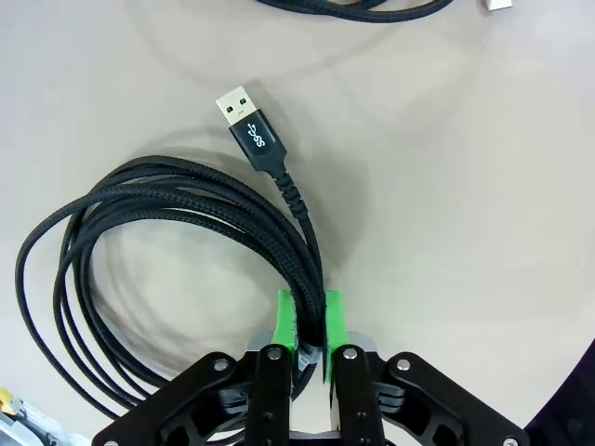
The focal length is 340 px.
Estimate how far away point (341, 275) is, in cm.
16.0
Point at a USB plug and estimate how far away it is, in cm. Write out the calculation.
Location: (251, 129)
Edge pixels: (239, 144), (270, 124)
Apparent size = √((270 − 239)² + (144 − 124)²) = 37 px
Actual size ≈ 1.4 cm
Distance from the camera = focal length × actual size / apparent size = 340 × 1.4 / 37 = 12.9 cm
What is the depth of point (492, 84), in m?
0.124
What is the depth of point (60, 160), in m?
0.146
